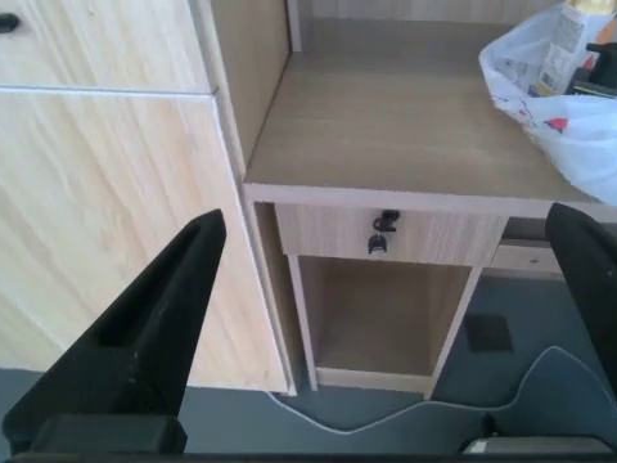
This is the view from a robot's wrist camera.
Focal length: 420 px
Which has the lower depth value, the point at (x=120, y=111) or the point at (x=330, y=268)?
The point at (x=120, y=111).
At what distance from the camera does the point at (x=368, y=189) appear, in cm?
46.1 cm.
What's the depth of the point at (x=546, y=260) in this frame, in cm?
52.1 cm.
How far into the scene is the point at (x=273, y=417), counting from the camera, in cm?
92.1 cm.
